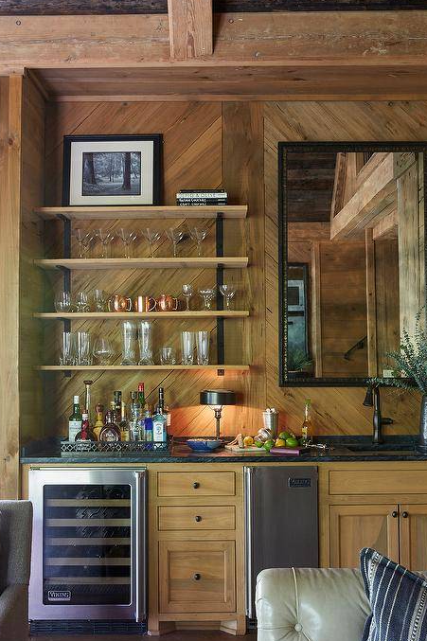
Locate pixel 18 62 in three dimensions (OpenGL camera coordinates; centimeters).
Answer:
(-106, 140, -365)

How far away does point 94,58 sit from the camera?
3.66 metres

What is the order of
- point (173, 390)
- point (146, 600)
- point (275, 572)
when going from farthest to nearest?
1. point (173, 390)
2. point (146, 600)
3. point (275, 572)

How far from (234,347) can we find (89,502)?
1.26 m

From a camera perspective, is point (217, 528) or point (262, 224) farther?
point (262, 224)

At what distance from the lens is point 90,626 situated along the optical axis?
3447 mm

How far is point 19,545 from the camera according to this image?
7.46 feet

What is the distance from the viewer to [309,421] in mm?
3977

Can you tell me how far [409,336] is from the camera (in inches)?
160

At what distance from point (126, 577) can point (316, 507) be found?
103cm

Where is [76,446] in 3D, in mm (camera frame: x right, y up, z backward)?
(-742, -680, -3637)

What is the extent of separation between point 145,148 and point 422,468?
8.09 ft

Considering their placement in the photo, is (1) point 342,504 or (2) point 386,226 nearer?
(1) point 342,504

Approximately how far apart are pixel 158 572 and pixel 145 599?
0.47 feet

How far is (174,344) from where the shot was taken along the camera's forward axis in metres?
4.11

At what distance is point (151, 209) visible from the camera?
3908 mm

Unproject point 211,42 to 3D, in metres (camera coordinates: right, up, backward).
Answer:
(-0.01, 1.49, -3.59)

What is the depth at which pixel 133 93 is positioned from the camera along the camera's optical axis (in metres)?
4.09

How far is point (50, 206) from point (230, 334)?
1373 millimetres

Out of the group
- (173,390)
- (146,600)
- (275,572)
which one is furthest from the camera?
(173,390)

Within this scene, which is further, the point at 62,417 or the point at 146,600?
the point at 62,417

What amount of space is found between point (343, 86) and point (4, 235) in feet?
7.00

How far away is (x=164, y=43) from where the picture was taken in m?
3.63
